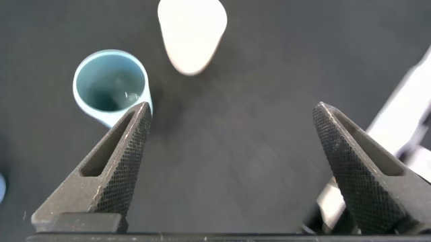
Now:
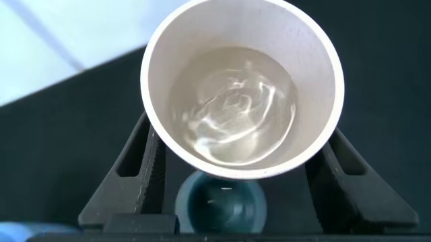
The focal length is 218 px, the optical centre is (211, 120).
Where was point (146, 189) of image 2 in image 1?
on the gripper
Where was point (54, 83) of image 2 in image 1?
out of view
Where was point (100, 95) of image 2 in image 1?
out of view
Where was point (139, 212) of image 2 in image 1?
on the gripper
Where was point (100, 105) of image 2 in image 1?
out of view
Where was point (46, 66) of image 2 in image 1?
out of view
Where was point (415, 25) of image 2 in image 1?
out of view
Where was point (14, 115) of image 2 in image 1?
out of view
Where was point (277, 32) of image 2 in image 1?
out of view
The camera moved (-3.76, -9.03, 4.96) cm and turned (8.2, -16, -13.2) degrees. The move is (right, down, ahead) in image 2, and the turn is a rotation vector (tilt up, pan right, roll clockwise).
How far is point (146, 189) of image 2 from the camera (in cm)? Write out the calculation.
Same point in image 1: it moves with the camera, so can't triangulate
Depth by eye ≈ 7.4 cm
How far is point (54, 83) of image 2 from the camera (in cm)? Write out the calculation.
Same point in image 1: out of view, so can't triangulate
Depth by eye ≈ 35.4 cm
